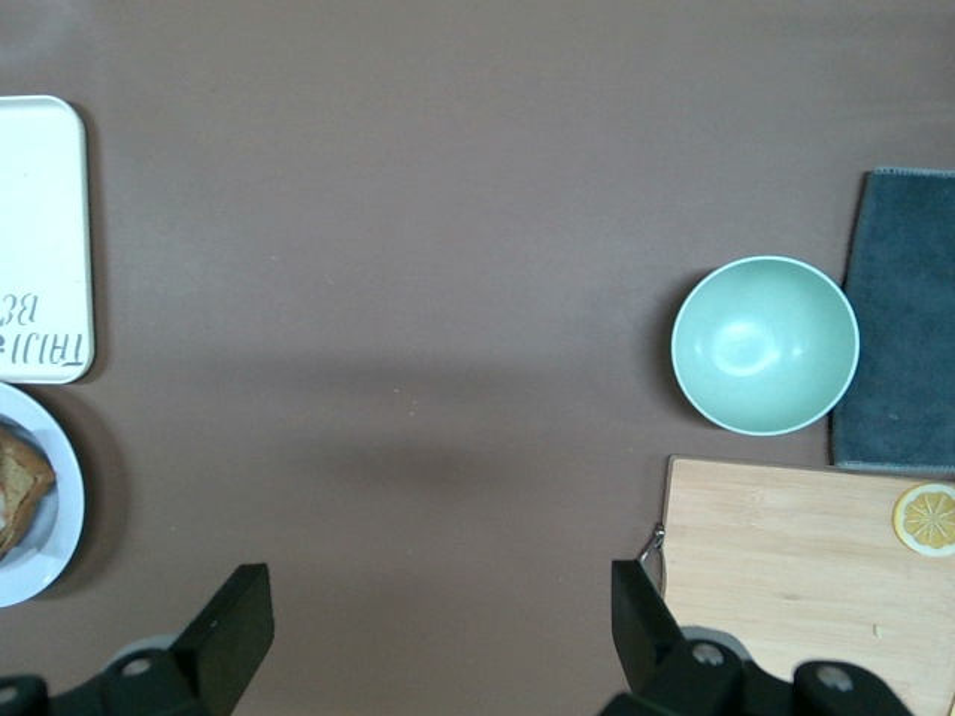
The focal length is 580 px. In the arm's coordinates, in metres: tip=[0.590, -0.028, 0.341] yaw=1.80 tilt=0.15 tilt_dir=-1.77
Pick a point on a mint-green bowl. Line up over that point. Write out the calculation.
Mint-green bowl: at (764, 349)
Spot straight below the gripper: (518, 407)
Offset right in the image ≈ 0.199 m
Offset up in the image ≈ 0.048 m
Image right, in the arm's axes = (cos(yaw), sin(yaw)) = (cos(1.80), sin(1.80)) = (-0.227, 0.974)
Image up, in the arm's axes = (-sin(yaw), cos(yaw)) = (-0.974, -0.227)
Move = offset right * image right + offset up * image up = 0.199 * (-0.227, 0.974) + 0.048 * (-0.974, -0.227) = (-0.092, 0.183) m
Target = tip + move = (0.590, -0.028) + (-0.092, 0.183) = (0.498, 0.155) m
Distance to move = sqrt((-0.092)^2 + 0.183^2) = 0.205 m
Lined up already (within 0.02 m)? 0.205 >= 0.02, so no
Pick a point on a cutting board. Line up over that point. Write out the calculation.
Cutting board: at (787, 560)
Spot straight below the gripper: (518, 407)
Offset right in the image ≈ 0.219 m
Offset up in the image ≈ -0.125 m
Image right, in the arm's axes = (cos(yaw), sin(yaw)) = (cos(1.80), sin(1.80)) = (-0.227, 0.974)
Image up, in the arm's axes = (-sin(yaw), cos(yaw)) = (-0.974, -0.227)
Move = offset right * image right + offset up * image up = 0.219 * (-0.227, 0.974) + (-0.125) * (-0.974, -0.227) = (0.072, 0.242) m
Target = tip + move = (0.590, -0.028) + (0.072, 0.242) = (0.662, 0.214) m
Distance to move = sqrt(0.072^2 + 0.242^2) = 0.252 m
Lined up already (within 0.02 m)? 0.252 >= 0.02, so no
